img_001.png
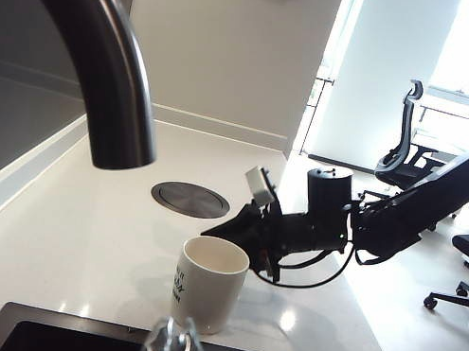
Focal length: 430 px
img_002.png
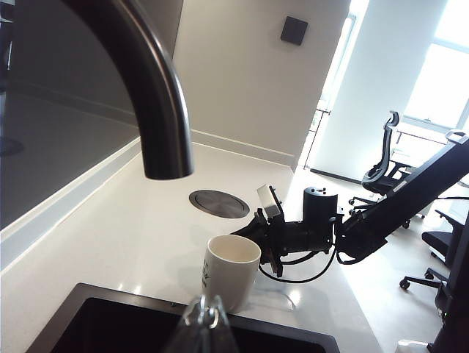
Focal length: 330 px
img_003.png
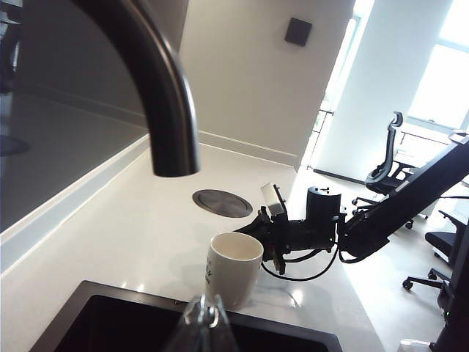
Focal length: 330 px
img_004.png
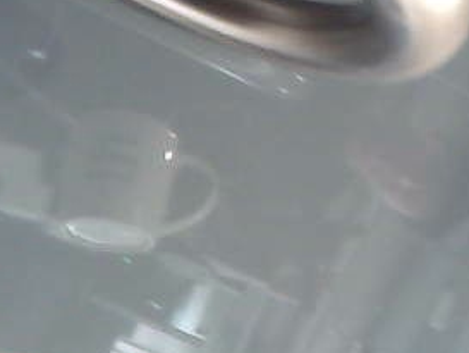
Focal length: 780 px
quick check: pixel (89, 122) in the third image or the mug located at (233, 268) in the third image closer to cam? the mug located at (233, 268) in the third image
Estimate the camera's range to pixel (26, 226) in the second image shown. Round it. 0.5 m
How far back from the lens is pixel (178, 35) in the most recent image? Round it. 0.4 m
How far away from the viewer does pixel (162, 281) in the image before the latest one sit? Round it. 0.5 m
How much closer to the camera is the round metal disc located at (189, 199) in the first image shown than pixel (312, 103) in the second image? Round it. 0.5 m
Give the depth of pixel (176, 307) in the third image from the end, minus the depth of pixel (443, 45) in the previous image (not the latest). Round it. -3.5 m
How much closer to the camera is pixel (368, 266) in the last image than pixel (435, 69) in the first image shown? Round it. 3.9 m
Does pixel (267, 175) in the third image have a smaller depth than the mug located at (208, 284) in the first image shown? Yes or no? no
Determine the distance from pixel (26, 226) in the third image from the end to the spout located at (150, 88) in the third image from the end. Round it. 0.5 m
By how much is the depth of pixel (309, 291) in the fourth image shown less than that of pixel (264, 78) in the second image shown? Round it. 1.0 m
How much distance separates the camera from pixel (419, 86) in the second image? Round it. 4.2 m
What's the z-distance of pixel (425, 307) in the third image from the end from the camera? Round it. 2.2 m
